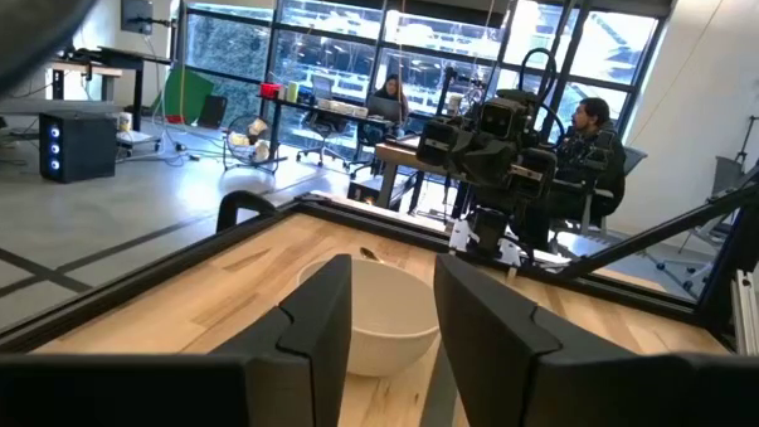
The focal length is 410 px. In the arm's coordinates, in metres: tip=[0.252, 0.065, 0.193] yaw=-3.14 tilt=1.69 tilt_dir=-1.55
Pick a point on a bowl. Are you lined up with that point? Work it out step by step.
Bowl: pixel (376, 320)
Going straight down, the gripper lands: below the picture
Error right in the picture ≈ 0.036 m
Error up in the picture ≈ 0.311 m
Picture right, in the arm's axes = (cos(yaw), sin(yaw)) = (cos(-3.14), sin(-3.14)) = (-1.000, -0.002)
Picture up, in the arm's axes = (-sin(yaw), cos(yaw)) = (0.002, -1.000)
Move = error right × picture right + error up × picture up = 0.036 × (-1.000, -0.002) + 0.311 × (0.002, -1.000) = (-0.035, -0.311) m
Target = tip + move = (0.252, 0.065) + (-0.035, -0.311) = (0.217, -0.246) m
Length of the move = √((-0.035)² + (-0.311)²) = 0.313 m
Lined up (within 0.02 m)? 0.313 ≥ 0.02, so no
